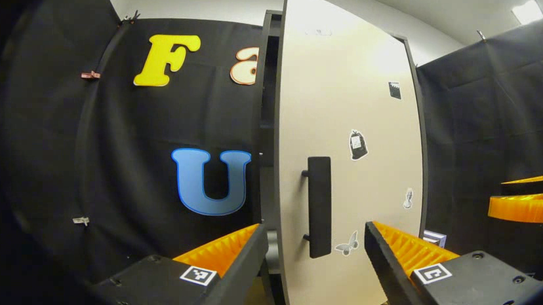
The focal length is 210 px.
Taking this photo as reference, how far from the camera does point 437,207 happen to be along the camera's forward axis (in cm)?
105.1

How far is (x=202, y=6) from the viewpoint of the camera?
911mm

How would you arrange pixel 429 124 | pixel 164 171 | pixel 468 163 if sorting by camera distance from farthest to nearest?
1. pixel 429 124
2. pixel 468 163
3. pixel 164 171

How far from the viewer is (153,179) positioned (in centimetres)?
74.8

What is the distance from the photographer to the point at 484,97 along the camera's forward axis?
72.8 centimetres

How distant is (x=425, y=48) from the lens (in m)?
1.29

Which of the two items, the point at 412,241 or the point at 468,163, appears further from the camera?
the point at 468,163

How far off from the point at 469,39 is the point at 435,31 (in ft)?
1.83

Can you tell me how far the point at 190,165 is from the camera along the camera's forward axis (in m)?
0.79

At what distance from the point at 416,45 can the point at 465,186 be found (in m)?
1.40

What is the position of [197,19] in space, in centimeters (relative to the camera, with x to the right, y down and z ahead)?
(-44.7, -76.8, 85.8)

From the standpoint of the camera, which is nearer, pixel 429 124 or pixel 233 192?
pixel 233 192

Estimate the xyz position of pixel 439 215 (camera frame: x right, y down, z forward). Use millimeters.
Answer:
(1080, 546, 1028)

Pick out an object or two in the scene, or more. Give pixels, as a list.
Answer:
- door (348, 104)

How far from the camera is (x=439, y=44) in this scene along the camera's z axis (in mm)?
1375

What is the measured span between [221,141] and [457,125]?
4.550 feet

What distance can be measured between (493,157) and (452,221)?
21.75 inches

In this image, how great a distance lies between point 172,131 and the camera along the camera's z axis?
2.563 ft
